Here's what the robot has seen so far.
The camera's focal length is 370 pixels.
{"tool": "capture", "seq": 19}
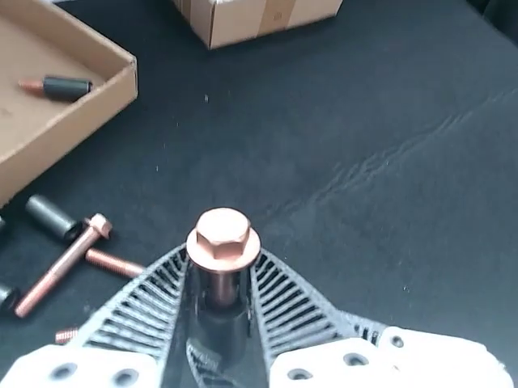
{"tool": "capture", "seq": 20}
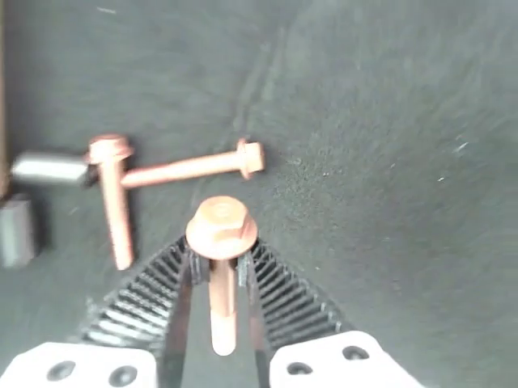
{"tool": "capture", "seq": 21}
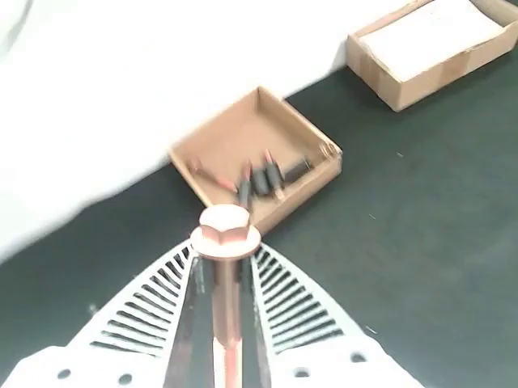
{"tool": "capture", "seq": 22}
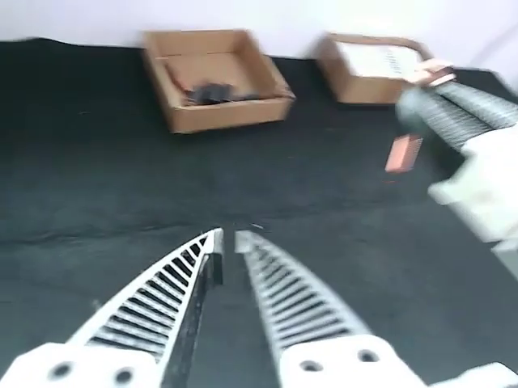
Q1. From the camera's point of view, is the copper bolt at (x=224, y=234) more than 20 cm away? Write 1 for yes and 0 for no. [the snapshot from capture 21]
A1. 0

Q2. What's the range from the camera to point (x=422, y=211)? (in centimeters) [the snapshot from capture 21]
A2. 41.6 cm

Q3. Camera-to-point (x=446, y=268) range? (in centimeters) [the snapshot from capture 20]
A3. 20.3 cm

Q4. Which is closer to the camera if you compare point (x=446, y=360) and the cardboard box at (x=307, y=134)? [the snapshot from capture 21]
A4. Point (x=446, y=360)

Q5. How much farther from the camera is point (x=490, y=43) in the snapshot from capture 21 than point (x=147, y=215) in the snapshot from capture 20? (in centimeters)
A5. 30.1 cm

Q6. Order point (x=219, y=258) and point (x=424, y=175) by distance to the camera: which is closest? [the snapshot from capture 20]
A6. Point (x=219, y=258)

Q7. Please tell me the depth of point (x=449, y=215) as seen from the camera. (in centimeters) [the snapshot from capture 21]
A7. 41.1 cm

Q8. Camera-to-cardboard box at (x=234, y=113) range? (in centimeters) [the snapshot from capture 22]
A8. 44.2 cm

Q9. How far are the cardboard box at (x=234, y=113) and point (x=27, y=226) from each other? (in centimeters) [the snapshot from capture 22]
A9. 24.6 cm

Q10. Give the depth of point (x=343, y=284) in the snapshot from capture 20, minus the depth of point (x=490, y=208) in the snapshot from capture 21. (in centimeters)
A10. -20.4 cm

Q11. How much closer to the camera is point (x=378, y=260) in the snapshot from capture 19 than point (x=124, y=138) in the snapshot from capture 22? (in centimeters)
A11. 11.9 cm

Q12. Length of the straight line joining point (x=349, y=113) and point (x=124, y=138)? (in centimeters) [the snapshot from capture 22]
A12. 32.0 cm

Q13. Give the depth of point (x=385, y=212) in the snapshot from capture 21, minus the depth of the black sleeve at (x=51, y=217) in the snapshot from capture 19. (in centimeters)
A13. 18.4 cm

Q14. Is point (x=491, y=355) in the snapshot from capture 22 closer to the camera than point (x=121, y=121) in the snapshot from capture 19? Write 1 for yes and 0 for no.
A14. 0

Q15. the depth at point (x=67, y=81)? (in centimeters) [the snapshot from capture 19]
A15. 28.0 cm

